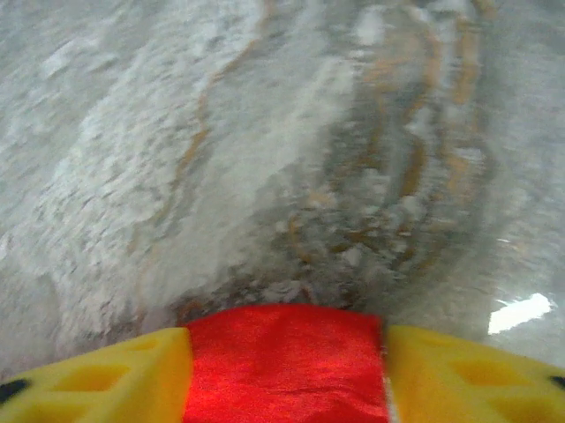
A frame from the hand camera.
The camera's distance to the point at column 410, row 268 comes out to 88 millimetres.
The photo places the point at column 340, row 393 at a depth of 91 millimetres.
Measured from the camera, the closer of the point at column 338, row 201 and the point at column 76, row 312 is the point at column 338, row 201.
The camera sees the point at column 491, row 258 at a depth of 82 millimetres.
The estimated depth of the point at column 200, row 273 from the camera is 104 millimetres.
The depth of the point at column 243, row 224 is 97 millimetres.
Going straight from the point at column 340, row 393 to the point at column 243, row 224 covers 52 millimetres.
